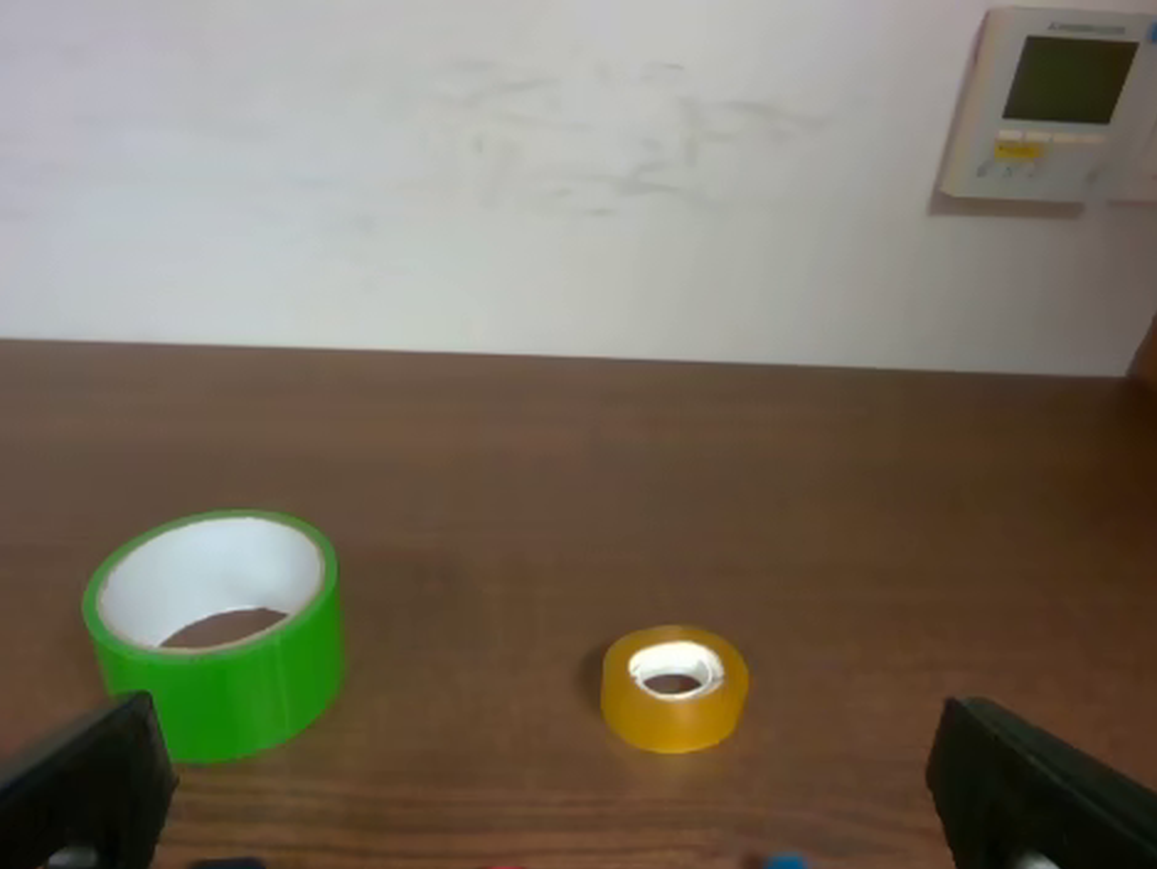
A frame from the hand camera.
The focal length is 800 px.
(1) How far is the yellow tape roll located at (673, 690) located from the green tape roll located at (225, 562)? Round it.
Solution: Best guess: 19 cm.
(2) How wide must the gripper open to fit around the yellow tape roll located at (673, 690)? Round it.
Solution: Something like 6 cm.
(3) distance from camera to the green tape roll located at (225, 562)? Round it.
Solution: Maybe 34 cm.
